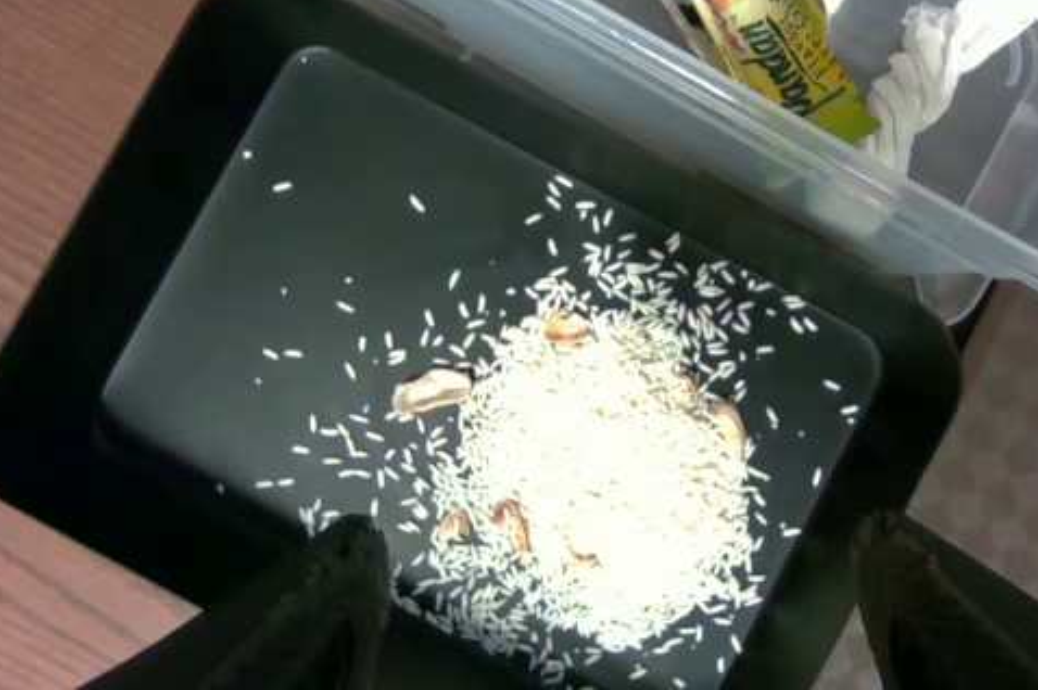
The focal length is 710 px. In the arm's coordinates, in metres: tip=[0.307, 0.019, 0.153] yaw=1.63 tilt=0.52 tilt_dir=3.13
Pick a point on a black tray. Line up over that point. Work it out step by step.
Black tray: pixel (105, 474)
Where the gripper would land: (595, 422)
Error right in the image: about -0.173 m
Error up in the image: about -0.020 m
Image right, in the arm's axes = (cos(yaw), sin(yaw)) = (cos(1.63), sin(1.63)) = (-0.059, 0.998)
Image up, in the arm's axes = (-sin(yaw), cos(yaw)) = (-0.998, -0.059)
Move = error right * image right + error up * image up = -0.173 * (-0.059, 0.998) + (-0.020) * (-0.998, -0.059) = (0.030, -0.171) m
Target = tip + move = (0.307, 0.019) + (0.030, -0.171) = (0.337, -0.152) m
Distance to move = sqrt(0.030^2 + (-0.171)^2) = 0.174 m
Lined up already (within 0.02 m)? 0.174 >= 0.02, so no
